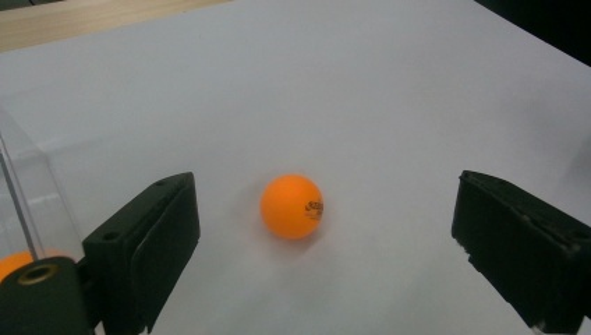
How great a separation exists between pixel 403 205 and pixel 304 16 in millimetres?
255

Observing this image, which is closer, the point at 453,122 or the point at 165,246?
the point at 165,246

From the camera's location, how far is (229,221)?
20.1cm

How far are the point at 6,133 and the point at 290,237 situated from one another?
212mm

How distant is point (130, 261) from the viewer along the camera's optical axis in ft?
0.203

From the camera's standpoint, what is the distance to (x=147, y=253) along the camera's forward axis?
0.067 meters

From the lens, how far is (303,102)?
275 mm

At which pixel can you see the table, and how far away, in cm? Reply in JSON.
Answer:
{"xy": [390, 90], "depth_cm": 30.5}

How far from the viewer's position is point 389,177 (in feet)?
0.795

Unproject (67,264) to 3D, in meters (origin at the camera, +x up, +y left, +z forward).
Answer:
(-0.020, 0.048, 0.063)

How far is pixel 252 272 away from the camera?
0.605 ft

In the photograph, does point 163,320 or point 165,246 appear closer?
point 165,246

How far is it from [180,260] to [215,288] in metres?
0.106

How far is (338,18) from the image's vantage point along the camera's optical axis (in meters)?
0.365

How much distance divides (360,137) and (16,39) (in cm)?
33.0

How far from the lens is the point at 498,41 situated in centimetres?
40.1

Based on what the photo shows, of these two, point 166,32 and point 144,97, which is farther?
point 166,32

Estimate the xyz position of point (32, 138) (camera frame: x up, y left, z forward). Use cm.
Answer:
(2.0, 18.5, 21.1)

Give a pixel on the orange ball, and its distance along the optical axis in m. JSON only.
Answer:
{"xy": [292, 207], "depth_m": 0.174}
